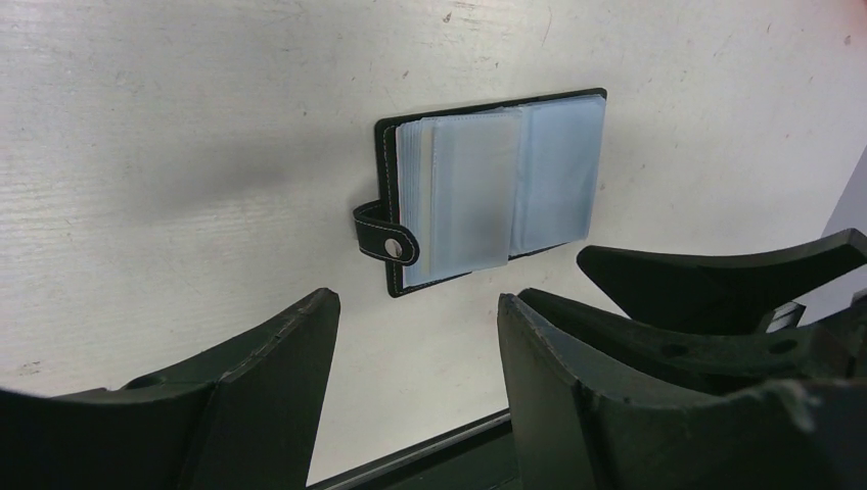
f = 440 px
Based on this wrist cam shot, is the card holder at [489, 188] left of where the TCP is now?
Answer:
No.
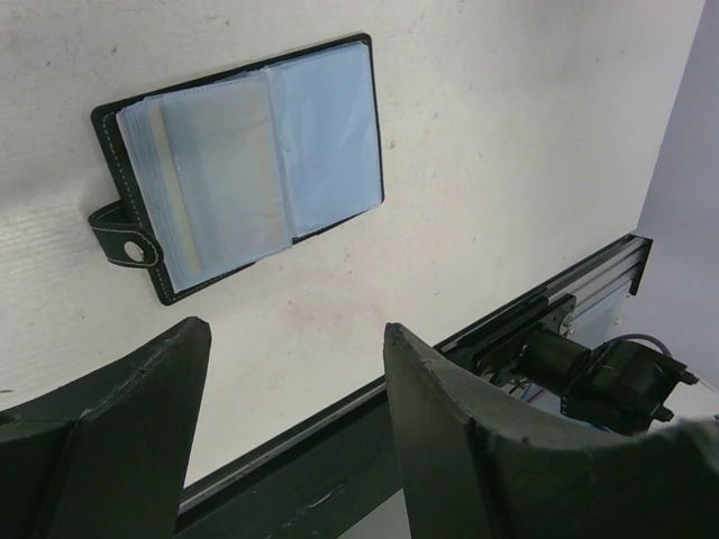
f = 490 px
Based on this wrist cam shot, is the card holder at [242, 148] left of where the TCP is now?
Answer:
Yes.
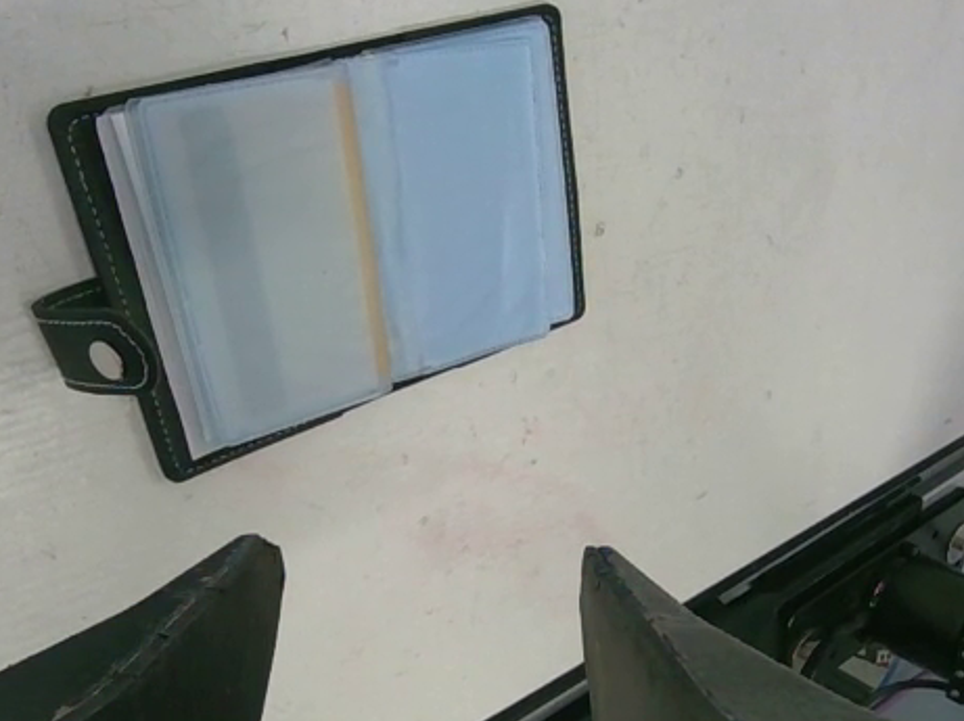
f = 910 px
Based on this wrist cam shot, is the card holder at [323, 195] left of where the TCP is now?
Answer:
Yes.
